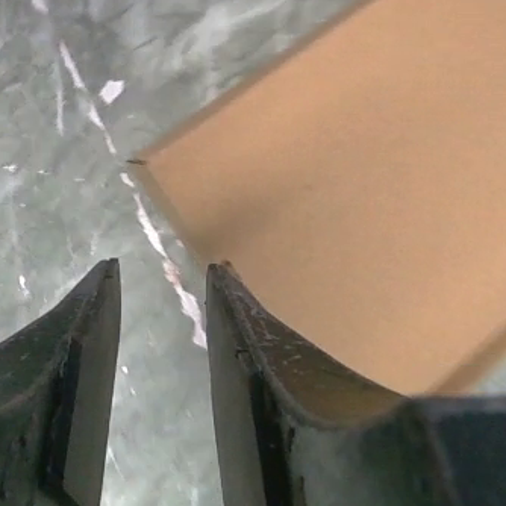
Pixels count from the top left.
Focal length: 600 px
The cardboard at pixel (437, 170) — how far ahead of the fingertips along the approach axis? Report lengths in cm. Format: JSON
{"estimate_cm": 6.4}
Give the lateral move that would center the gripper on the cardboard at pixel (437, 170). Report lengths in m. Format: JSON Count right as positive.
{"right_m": 0.094}
